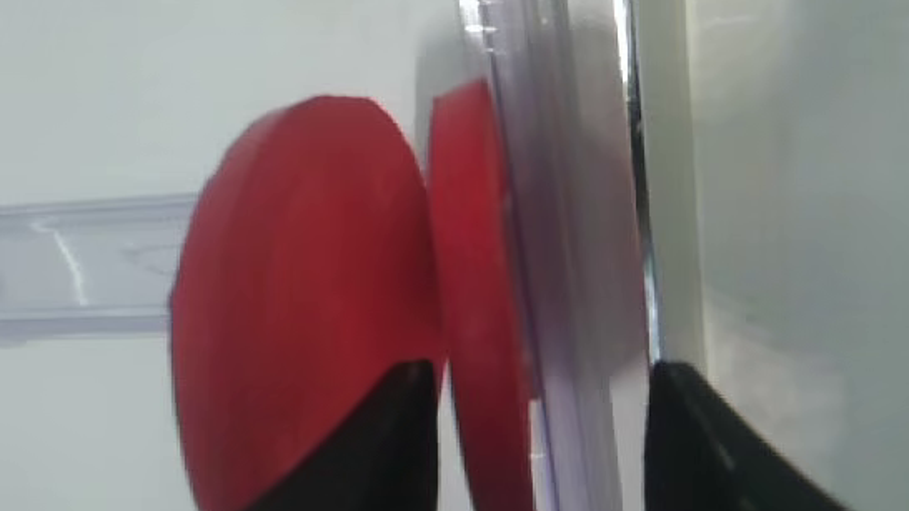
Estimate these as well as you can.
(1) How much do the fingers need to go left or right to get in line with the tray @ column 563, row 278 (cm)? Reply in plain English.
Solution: It comes to 0.6 cm right.
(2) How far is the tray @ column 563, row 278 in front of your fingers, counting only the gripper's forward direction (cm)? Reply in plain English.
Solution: 5.6 cm from the fingertips.
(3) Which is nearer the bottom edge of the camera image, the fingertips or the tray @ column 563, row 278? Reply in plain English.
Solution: The fingertips are nearer the bottom of the camera image than the tray @ column 563, row 278.
